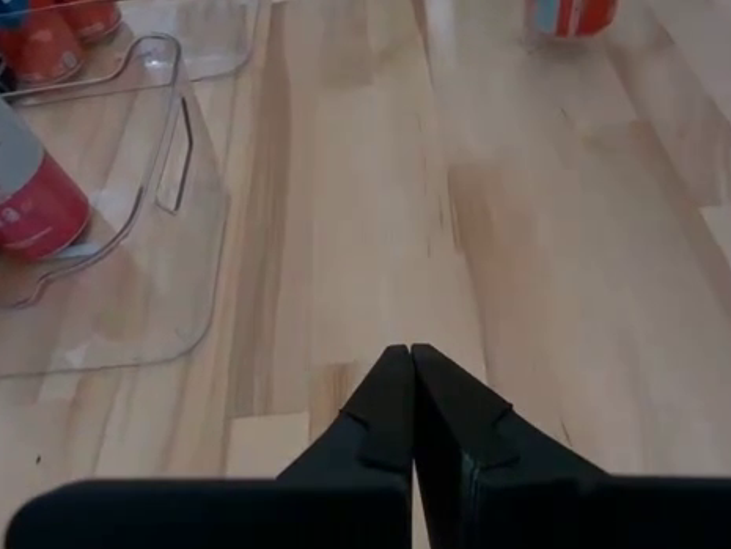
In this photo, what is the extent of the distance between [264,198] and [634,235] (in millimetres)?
235

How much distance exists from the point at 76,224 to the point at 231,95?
6.58 inches

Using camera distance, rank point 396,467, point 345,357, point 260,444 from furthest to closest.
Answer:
point 345,357 → point 260,444 → point 396,467

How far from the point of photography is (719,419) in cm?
23.5

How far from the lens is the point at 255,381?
0.276 meters

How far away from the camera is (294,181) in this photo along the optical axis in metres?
0.359

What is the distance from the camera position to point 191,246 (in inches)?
13.28

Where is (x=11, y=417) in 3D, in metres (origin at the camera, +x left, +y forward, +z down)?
(0.201, 0.282, 0.081)

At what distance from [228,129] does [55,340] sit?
0.200 meters

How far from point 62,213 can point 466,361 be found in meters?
0.275

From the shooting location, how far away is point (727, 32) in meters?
0.391

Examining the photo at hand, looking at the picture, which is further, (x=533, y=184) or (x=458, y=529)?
(x=533, y=184)

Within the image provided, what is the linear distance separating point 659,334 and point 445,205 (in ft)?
0.465

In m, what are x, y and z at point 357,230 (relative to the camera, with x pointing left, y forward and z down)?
(0.005, 0.327, -0.028)

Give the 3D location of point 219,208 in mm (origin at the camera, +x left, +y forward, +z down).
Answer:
(102, 354, -46)

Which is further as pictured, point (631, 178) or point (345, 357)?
point (631, 178)

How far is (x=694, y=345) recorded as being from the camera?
25.7 cm

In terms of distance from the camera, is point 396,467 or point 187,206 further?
point 187,206

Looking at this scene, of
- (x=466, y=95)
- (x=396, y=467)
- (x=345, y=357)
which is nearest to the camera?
(x=396, y=467)

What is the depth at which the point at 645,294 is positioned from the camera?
27.5 centimetres

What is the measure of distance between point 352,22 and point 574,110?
22.1 cm

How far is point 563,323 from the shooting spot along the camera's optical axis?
272 millimetres

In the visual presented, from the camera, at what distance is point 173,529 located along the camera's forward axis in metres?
0.034
